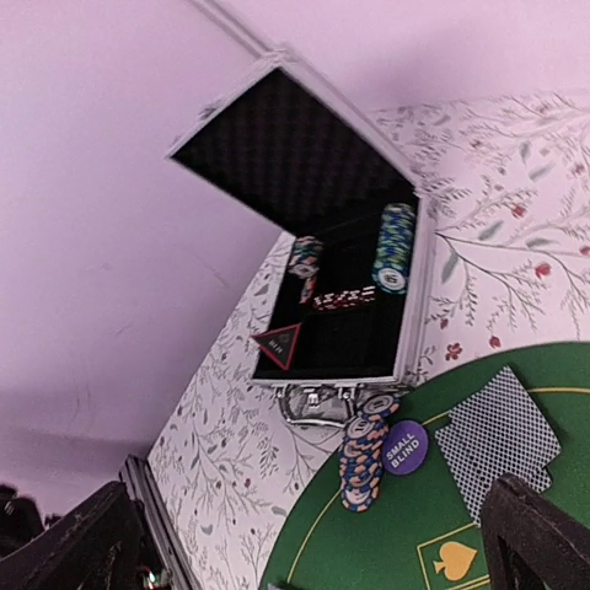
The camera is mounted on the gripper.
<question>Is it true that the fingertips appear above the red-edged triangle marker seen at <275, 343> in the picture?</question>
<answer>No</answer>
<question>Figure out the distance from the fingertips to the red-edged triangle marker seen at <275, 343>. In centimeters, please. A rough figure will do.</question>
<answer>Roughly 39 cm</answer>
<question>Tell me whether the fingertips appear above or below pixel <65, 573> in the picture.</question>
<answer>Above</answer>
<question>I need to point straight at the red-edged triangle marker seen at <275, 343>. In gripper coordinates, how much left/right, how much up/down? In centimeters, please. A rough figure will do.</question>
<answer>3 cm left, then 17 cm down</answer>
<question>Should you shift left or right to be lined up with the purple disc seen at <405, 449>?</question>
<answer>Right</answer>
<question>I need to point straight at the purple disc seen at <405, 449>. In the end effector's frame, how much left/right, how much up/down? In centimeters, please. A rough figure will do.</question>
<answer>8 cm right, then 17 cm down</answer>
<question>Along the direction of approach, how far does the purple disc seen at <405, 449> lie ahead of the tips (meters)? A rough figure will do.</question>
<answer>Roughly 0.17 m</answer>
